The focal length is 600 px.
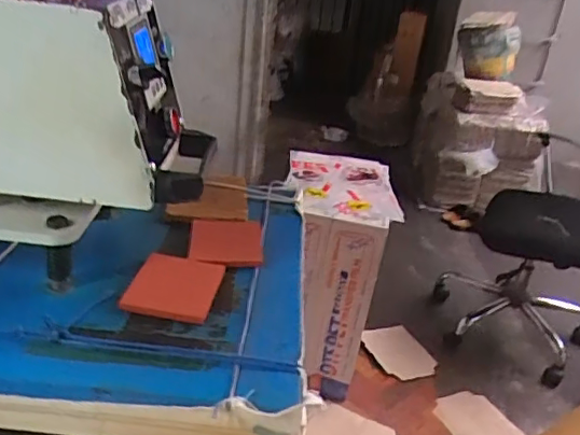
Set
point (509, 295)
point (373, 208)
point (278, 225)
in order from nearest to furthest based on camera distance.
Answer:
point (278, 225), point (373, 208), point (509, 295)

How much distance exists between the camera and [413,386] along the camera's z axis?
2106 millimetres

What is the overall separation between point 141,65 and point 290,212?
32.8 centimetres

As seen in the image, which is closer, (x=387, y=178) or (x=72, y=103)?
(x=72, y=103)

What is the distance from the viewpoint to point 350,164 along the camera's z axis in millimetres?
2031

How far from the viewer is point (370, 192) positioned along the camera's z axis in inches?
73.59

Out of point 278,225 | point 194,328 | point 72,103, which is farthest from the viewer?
point 278,225

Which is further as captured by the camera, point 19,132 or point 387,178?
point 387,178

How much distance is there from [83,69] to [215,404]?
27.2cm

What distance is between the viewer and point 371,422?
1907 mm

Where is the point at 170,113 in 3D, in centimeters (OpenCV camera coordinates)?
(-11.0, -9.6, 55.5)

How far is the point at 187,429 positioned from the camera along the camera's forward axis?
45.8cm

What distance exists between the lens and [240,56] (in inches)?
67.40

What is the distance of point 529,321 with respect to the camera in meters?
2.403

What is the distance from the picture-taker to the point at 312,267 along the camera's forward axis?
1.749 m

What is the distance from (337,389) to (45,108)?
1.661 metres

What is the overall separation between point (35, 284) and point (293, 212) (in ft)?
1.071

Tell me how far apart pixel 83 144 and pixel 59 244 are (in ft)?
0.306

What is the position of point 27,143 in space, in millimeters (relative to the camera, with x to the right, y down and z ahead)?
(-215, -61, 491)

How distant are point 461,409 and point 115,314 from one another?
176.8 cm

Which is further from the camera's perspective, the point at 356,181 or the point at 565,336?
the point at 565,336

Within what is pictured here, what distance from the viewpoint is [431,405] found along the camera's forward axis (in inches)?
79.32

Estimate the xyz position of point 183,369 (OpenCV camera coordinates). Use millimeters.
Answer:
(-85, 122, 476)
